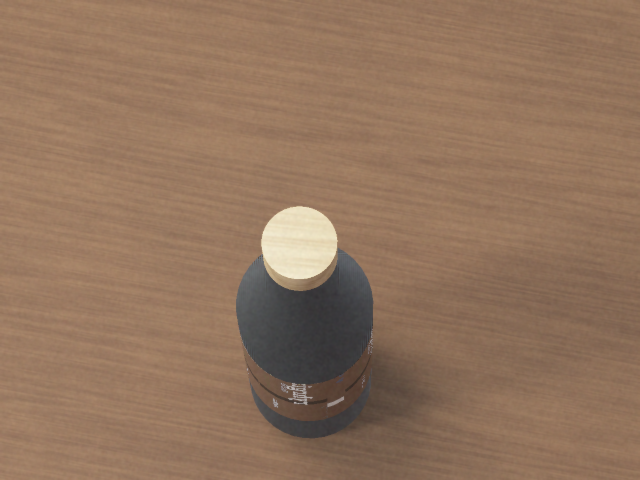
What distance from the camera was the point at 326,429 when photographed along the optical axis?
106.5 cm

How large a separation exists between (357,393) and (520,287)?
0.383 feet

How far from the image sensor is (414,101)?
113.1cm

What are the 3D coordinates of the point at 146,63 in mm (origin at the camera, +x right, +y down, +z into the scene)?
(-90, -92, 1139)

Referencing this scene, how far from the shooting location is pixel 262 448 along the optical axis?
107.9 cm

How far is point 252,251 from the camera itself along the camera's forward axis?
1.11 metres

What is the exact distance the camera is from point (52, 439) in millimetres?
1082

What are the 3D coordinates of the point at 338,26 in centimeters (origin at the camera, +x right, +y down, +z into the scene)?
(1.0, -11.1, 114.4)

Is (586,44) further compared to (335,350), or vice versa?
(586,44)

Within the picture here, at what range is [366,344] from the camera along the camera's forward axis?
38.19 inches

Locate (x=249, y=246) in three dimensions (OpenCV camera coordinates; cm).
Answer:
(-3.6, 0.3, 110.9)

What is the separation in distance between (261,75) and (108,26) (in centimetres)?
8.5

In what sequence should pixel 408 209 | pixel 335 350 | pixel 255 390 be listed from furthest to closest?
pixel 408 209
pixel 255 390
pixel 335 350

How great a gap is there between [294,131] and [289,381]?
198 mm

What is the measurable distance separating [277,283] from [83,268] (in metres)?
0.24

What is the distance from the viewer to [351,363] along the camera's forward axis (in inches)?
38.04

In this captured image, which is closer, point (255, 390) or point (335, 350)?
point (335, 350)

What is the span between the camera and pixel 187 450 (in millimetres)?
1079

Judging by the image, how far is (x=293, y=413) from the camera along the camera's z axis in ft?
3.38

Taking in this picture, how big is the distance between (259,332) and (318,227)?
8.6 cm

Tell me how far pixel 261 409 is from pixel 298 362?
0.14m

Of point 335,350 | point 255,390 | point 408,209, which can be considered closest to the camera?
point 335,350

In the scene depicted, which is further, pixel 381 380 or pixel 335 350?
pixel 381 380
